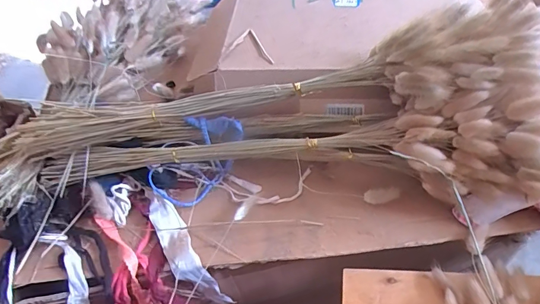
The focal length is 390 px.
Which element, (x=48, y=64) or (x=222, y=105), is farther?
(x=48, y=64)

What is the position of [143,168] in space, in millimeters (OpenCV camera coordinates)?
(-157, 21, 513)

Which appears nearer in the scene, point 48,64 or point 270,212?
point 270,212

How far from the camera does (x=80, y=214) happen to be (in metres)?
0.496

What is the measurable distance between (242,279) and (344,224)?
0.156 m

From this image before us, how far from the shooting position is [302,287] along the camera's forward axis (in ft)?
1.834

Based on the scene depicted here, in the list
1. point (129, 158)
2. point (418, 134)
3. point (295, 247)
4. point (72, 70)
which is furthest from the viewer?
point (72, 70)

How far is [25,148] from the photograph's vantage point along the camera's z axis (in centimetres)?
51.6

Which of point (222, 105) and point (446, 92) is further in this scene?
point (222, 105)

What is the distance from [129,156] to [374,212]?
0.308 m

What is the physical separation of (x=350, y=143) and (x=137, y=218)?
27.8 centimetres

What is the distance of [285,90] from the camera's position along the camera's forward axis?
17.35 inches

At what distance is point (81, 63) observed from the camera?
1.976 ft

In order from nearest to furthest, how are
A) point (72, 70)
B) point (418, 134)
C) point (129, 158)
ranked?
1. point (418, 134)
2. point (129, 158)
3. point (72, 70)

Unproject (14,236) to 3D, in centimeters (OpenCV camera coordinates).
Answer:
(-29.2, 9.8, 48.4)

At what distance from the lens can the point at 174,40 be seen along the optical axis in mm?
677

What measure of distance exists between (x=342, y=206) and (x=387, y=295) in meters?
0.115

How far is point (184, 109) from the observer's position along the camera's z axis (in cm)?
47.6

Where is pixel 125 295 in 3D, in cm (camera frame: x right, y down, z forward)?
(-16.3, 16.4, 46.3)

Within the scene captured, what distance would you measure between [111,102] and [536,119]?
55.4 cm

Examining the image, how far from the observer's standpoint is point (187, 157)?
0.488 m

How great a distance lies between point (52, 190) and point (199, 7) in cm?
39.5

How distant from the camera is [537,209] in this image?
0.406 metres
